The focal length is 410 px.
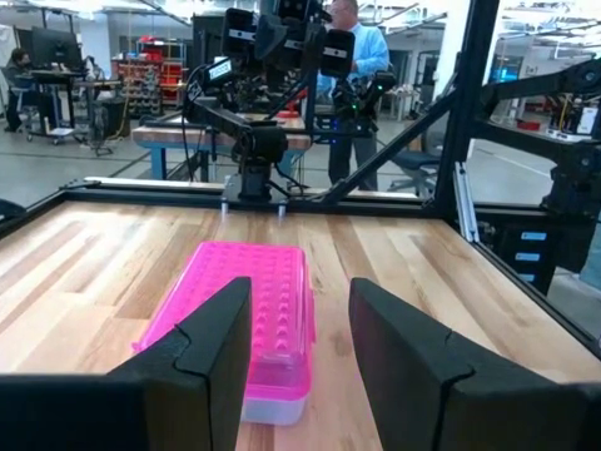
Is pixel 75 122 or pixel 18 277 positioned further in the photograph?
pixel 75 122

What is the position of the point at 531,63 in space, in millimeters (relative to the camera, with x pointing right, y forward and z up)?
(2439, 4476, 1719)

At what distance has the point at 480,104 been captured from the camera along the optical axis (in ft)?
2.358

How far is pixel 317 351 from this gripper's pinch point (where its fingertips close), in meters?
0.289

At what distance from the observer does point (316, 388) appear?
1.099ft

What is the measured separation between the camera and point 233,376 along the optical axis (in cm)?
7.9

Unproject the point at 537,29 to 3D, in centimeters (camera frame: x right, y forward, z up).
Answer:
(242.5, 433.7, 201.1)

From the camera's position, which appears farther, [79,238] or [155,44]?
[155,44]

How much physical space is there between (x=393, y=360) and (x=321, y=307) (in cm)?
38.2

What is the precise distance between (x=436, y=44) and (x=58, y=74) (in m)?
4.024

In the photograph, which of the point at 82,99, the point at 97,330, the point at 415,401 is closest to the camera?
the point at 415,401

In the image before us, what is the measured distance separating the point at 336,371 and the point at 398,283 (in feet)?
0.640

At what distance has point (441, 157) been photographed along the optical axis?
0.761 meters

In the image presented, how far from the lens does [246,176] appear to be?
748 millimetres

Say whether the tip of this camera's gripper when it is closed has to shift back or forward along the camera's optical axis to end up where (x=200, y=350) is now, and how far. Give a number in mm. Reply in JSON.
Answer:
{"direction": "back", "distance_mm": 45}

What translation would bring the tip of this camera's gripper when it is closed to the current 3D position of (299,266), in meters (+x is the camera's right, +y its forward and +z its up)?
(-0.003, 0.284, -0.019)

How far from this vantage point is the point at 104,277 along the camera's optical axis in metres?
0.479

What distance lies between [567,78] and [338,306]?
624 millimetres

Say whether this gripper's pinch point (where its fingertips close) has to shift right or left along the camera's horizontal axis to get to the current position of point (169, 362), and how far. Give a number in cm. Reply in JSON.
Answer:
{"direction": "left", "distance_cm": 2.2}

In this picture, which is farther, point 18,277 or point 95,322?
point 18,277

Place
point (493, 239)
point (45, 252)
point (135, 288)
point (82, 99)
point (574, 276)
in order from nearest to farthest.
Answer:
point (135, 288) < point (45, 252) < point (493, 239) < point (574, 276) < point (82, 99)

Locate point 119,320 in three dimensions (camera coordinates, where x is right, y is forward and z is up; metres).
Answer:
(-0.186, 0.401, -0.097)

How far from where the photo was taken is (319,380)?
34.5 centimetres

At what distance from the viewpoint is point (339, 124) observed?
2.047 meters

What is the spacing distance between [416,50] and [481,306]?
15.309 ft

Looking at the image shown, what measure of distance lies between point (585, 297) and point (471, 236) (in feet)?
6.818

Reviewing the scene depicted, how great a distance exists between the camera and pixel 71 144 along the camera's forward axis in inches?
173.10
